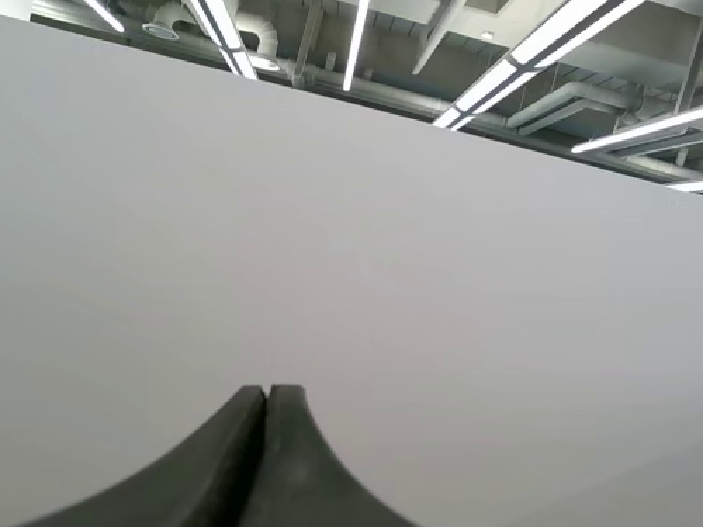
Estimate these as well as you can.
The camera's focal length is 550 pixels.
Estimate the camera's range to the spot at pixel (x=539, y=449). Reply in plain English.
Roughly 46.1 centimetres.

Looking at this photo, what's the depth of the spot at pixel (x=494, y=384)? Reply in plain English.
It's about 45.5 centimetres away.

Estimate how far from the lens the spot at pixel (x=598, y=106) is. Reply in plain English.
Roughly 437.7 centimetres.

